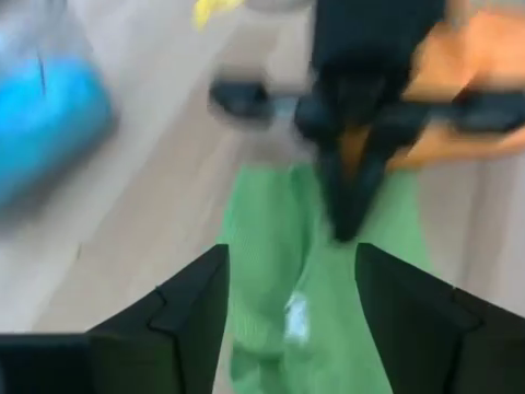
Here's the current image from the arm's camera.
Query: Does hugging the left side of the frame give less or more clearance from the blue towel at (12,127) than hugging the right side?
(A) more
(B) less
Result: B
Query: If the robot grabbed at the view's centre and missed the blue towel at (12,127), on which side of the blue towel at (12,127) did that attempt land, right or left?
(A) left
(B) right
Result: B
